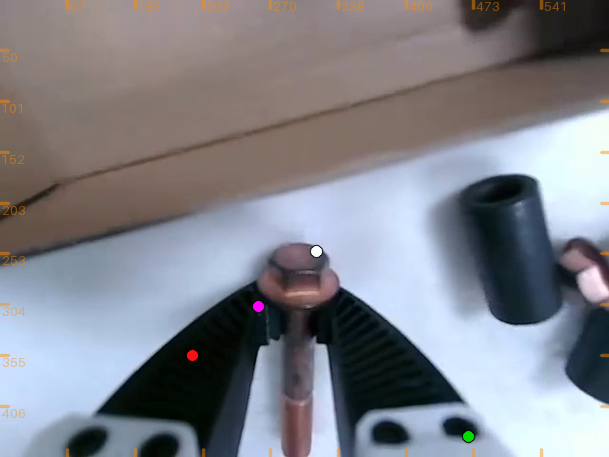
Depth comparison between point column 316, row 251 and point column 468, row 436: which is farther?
Comparing point column 468, row 436 and point column 316, row 251, the more distant object is point column 316, row 251.
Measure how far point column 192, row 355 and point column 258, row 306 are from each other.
The distance separating point column 192, row 355 and point column 258, row 306 is roughly 1.0 inches.
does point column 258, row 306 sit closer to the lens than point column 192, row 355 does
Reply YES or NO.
NO
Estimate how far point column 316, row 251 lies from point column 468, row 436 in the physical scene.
A string stretched from point column 468, row 436 to point column 316, row 251 would measure 2.4 inches.
